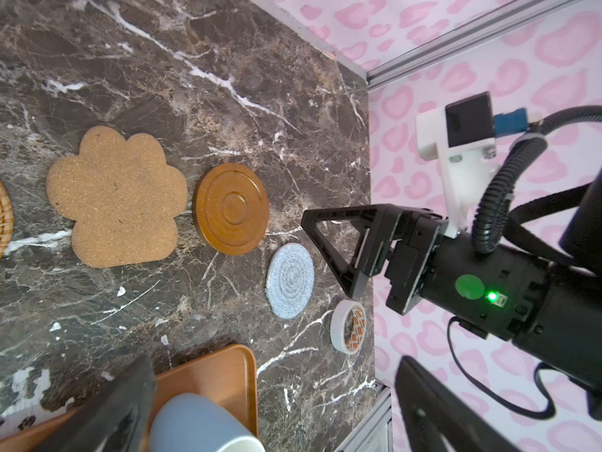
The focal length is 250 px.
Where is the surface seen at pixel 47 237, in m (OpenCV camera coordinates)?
(-0.209, 0.009, 0.186)

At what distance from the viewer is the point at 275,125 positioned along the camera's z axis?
1.247ft

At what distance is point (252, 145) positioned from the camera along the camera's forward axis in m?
0.347

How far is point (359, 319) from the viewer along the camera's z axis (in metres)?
0.524

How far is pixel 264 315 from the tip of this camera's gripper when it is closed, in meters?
0.280

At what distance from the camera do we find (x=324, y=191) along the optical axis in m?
0.470

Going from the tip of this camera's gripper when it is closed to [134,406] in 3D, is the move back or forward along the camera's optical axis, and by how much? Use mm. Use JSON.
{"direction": "back", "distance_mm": 18}

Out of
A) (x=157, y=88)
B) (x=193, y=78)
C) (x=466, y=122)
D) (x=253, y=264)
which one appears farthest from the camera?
(x=253, y=264)

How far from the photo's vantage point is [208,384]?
289 mm

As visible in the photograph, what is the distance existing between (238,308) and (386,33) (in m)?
0.546

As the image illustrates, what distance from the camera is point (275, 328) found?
1.238 feet

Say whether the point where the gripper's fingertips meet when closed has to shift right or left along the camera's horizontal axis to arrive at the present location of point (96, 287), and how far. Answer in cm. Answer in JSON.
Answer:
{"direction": "left", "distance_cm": 17.5}

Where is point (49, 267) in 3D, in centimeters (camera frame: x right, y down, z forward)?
(-20.8, 3.2, 18.6)

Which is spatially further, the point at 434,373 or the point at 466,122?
the point at 434,373

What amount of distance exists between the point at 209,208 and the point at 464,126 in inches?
9.62

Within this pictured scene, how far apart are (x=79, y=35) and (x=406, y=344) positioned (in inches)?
30.19

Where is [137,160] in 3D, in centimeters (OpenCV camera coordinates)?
(-16.0, -6.0, 23.1)

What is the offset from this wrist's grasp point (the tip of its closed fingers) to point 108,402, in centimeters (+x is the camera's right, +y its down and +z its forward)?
(-4.2, -0.5, -2.8)

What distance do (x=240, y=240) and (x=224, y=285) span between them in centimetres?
5.7

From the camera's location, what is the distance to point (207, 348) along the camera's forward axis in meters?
0.293

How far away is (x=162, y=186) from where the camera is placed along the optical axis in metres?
0.248

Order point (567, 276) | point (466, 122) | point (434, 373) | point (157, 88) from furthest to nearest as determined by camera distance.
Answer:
1. point (434, 373)
2. point (157, 88)
3. point (466, 122)
4. point (567, 276)

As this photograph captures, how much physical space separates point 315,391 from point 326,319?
11.4cm

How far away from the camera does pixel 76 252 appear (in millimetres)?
195

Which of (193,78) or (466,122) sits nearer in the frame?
(466,122)

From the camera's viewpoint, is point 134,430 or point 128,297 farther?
point 128,297

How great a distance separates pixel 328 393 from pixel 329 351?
73mm
